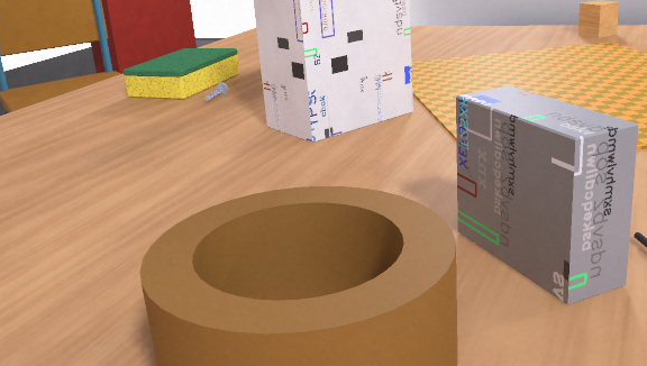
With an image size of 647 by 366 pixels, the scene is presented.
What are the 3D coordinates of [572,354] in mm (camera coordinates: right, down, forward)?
(92, 63, 259)

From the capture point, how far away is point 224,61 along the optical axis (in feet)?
2.381

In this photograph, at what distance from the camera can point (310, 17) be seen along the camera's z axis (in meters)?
0.485

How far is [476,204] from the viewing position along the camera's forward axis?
336mm

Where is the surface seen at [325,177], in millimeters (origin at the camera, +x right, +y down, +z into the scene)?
(1, -3, 447)

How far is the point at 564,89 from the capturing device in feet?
1.936

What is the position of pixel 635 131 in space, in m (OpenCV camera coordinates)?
(0.122, -0.020, 0.273)

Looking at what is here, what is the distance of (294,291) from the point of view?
303mm

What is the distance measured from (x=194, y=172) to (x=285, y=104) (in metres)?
0.095

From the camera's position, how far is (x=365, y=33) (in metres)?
0.518

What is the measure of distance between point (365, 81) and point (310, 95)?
0.170ft

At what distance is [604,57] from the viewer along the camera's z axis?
68.6 centimetres

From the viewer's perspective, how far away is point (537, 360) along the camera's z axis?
257 mm

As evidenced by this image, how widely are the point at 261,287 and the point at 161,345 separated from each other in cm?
7.2

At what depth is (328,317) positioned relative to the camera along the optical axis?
207mm

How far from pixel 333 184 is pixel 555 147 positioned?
0.183 meters
